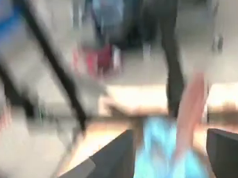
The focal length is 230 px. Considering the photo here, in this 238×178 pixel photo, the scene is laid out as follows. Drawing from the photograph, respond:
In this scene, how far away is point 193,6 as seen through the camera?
2.482 m

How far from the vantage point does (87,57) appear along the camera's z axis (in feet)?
8.453

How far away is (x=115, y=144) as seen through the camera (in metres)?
0.087

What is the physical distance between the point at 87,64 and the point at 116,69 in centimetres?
34.7

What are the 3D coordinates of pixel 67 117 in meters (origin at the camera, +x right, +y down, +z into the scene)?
(-0.199, 0.114, 0.920)

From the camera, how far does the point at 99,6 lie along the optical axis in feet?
8.110

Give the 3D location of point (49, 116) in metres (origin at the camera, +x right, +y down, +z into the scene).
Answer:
(-0.283, 0.117, 0.974)

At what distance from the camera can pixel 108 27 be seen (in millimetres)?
2762

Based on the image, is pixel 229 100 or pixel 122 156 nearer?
pixel 122 156

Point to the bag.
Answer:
[165, 160]

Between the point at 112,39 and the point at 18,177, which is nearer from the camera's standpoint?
the point at 18,177

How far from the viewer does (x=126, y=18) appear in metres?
2.662

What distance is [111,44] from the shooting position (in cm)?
287.7

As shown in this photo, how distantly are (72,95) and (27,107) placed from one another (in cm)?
25.5

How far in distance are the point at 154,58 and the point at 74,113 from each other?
6.166ft

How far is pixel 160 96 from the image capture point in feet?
2.891

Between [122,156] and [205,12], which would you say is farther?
[205,12]

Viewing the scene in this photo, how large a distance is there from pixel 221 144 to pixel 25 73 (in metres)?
3.457
